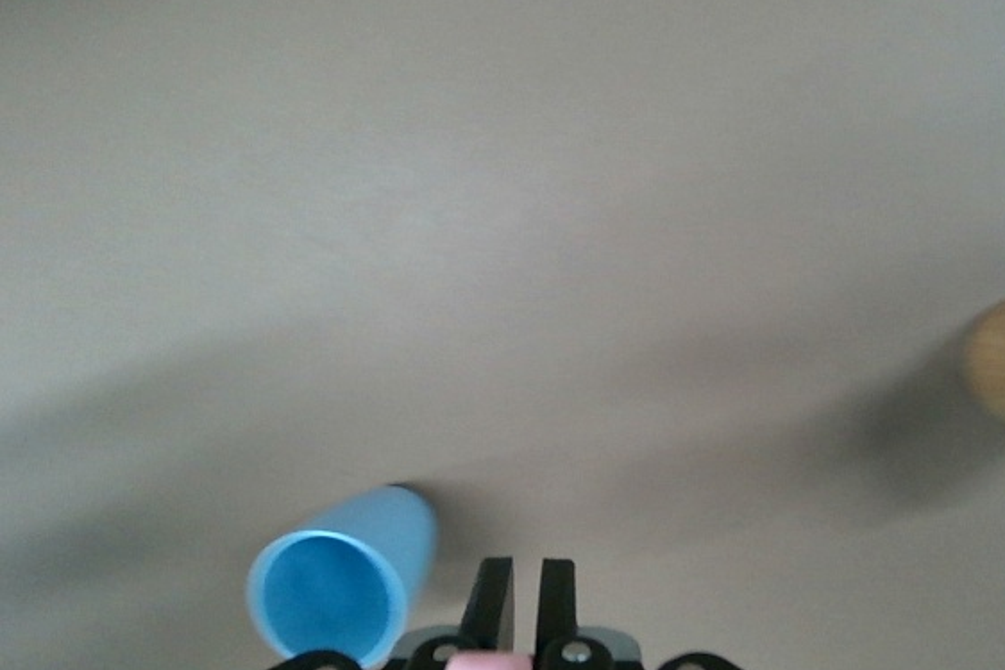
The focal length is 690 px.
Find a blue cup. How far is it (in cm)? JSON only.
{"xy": [335, 586], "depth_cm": 40.2}
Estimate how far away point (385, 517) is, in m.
0.390
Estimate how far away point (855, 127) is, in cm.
39.6
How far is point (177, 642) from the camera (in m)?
0.484
